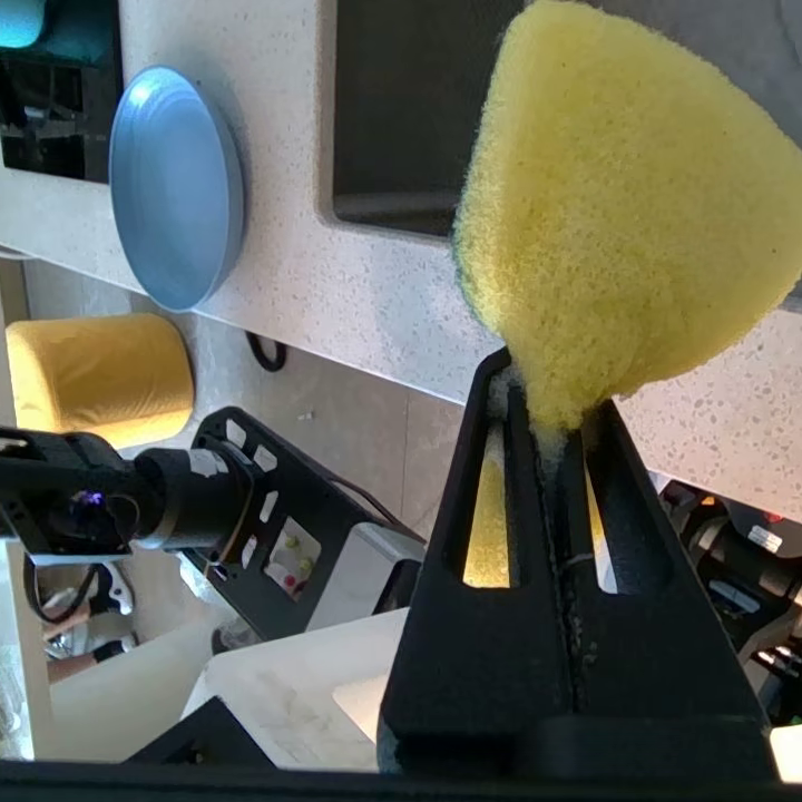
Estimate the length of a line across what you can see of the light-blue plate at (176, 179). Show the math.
True size ≈ 19.4 cm
Endpoints: (172, 70), (181, 311)
Size in the image = √((181 − 172)² + (311 − 70)²) = 241 px
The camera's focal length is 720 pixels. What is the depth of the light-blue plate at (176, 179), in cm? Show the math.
Depth = focal length × true size / size in the image = 720 × 19.4 / 241 = 58.0 cm
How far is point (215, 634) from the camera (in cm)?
202.8
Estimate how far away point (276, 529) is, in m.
0.633
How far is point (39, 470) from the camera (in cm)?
49.8
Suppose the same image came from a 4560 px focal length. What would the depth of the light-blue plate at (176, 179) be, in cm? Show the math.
Depth = focal length × true size / size in the image = 4560 × 19.4 / 241 = 367.1 cm
